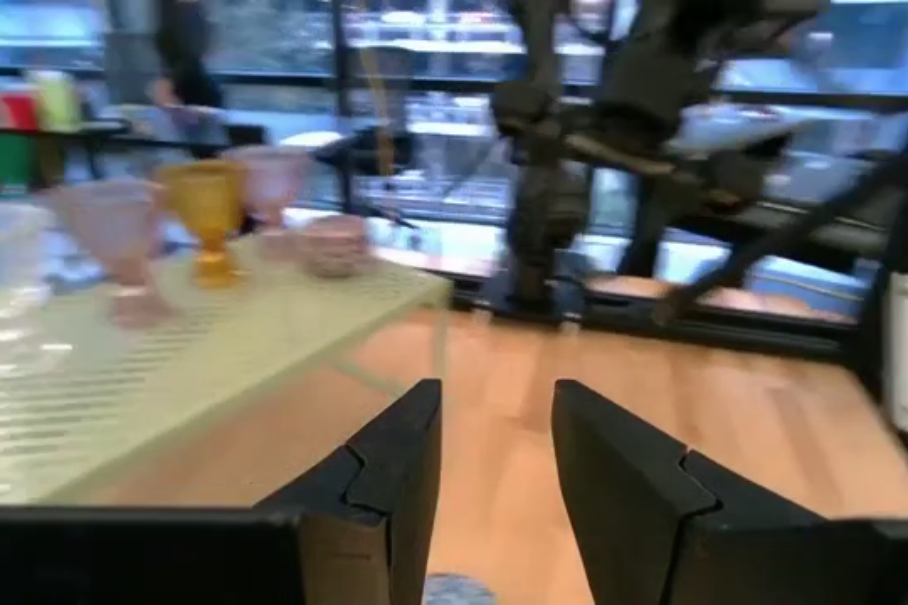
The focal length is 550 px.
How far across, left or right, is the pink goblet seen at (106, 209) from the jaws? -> Left 22.4 centimetres.
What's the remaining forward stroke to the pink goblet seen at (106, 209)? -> About 24.3 centimetres.
